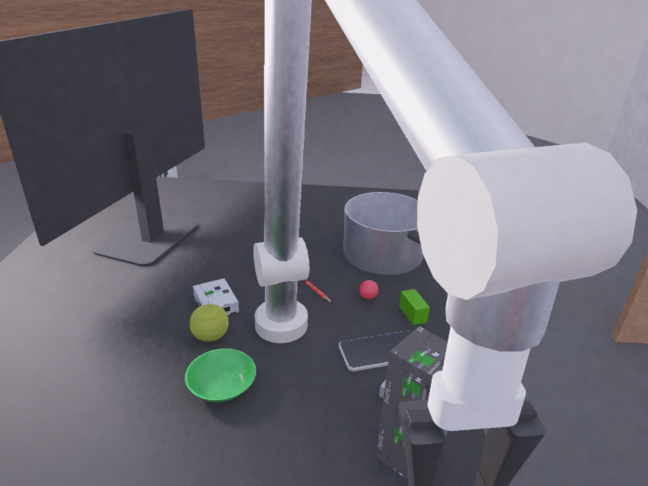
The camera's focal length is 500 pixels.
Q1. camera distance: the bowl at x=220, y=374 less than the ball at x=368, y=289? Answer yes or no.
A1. Yes.

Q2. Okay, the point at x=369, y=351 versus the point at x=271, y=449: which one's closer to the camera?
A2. The point at x=271, y=449 is the nearer one.

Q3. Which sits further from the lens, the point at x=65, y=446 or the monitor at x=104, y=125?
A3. The more distant is the monitor at x=104, y=125.

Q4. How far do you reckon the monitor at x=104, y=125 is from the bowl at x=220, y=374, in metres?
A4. About 0.560 m, straight-line.

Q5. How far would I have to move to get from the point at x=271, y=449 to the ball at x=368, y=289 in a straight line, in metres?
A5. Around 0.401 m, point to point.

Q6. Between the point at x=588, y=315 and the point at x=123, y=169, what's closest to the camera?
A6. I'd say the point at x=123, y=169.

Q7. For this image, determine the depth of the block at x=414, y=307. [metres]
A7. Its depth is about 0.974 m.

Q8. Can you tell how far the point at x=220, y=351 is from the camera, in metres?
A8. It's roughly 0.866 m from the lens.

